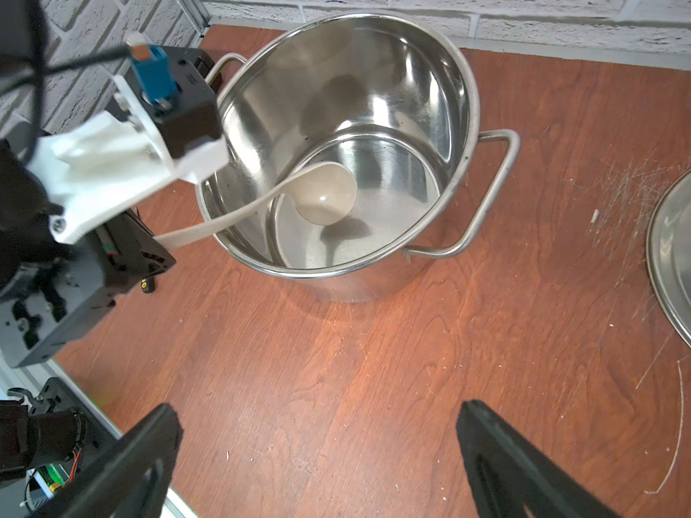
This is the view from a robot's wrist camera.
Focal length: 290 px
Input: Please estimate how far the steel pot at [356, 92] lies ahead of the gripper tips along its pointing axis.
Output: 356 mm.
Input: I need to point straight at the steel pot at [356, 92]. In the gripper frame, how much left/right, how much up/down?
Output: Right: 41 mm; up: 95 mm.
